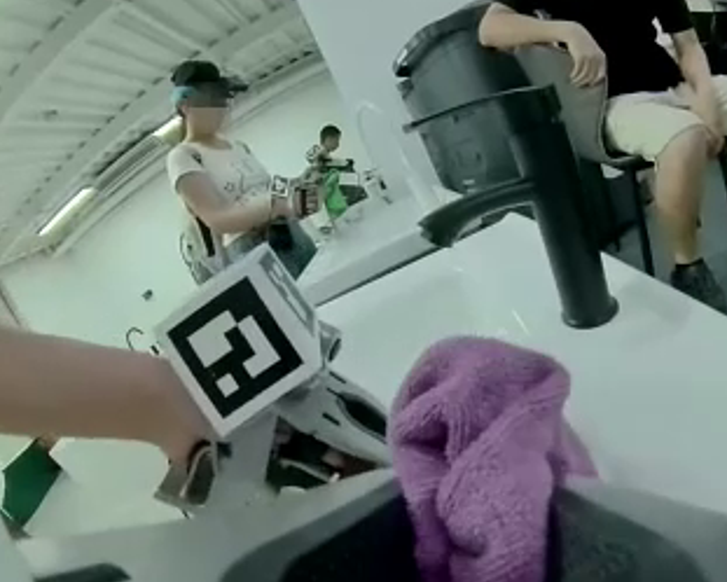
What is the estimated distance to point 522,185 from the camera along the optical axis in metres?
0.217

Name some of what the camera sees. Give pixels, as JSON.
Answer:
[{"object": "bunched purple cloth", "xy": [473, 510]}]

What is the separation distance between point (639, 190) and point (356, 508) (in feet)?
3.281

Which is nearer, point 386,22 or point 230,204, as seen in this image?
point 230,204

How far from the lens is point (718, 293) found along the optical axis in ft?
1.866

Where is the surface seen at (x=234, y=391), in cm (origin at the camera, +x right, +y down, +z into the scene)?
(-6.4, 4.8, 17.5)

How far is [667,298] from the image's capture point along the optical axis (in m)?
0.193

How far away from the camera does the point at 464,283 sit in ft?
1.440

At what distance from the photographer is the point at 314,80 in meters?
3.742

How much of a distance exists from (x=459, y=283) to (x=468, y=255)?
0.080m

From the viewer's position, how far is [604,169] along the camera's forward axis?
97.3cm

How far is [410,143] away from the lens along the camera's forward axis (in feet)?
4.614

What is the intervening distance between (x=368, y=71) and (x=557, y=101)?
1.464 meters

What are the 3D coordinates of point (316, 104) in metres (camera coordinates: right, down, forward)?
(-0.601, -2.077, 3.805)

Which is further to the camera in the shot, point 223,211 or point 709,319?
point 223,211

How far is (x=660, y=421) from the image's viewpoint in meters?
0.137

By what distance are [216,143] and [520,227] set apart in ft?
3.221
